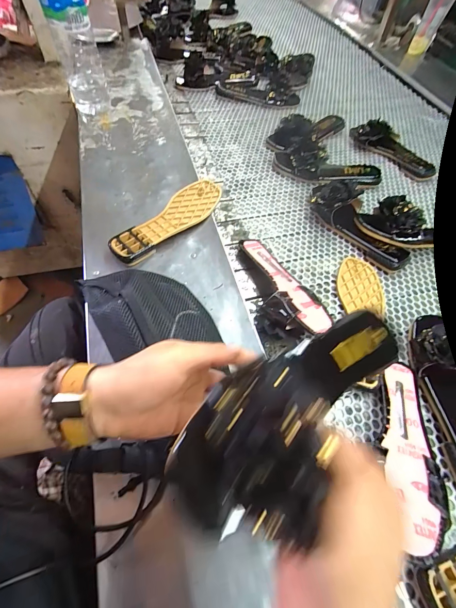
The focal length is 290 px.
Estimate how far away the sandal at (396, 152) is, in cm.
74.8
